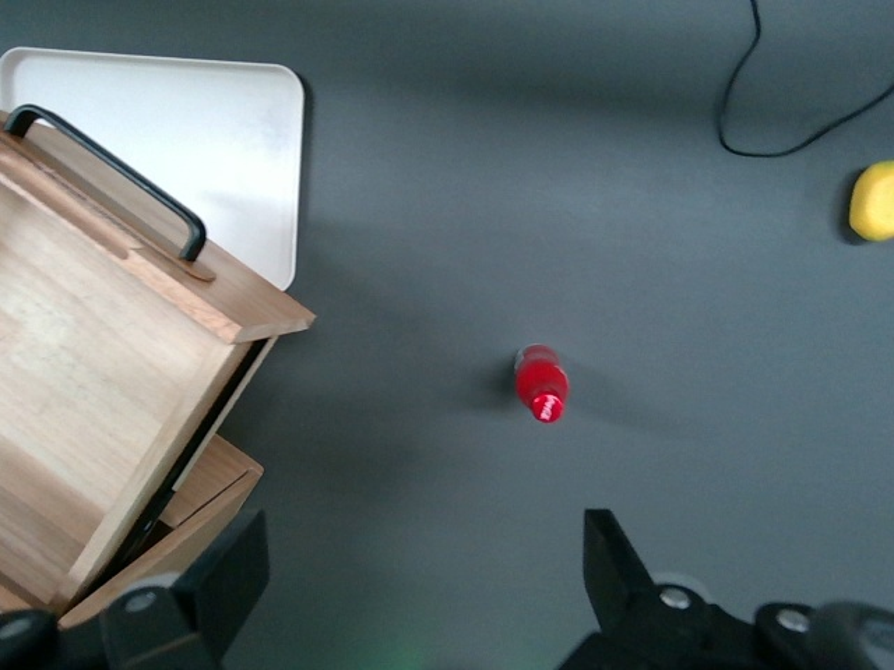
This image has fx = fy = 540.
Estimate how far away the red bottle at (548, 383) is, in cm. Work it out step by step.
Actual span ≈ 4.9 cm
Edge pixels: (516, 383), (567, 383)
Span in the image = 567 − 516 = 51 px
Distance = focal length × actual span / span in the image = 540 × 4.9 / 51 = 51.9 cm
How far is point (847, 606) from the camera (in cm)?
9.9
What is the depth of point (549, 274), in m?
0.628
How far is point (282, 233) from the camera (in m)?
0.648
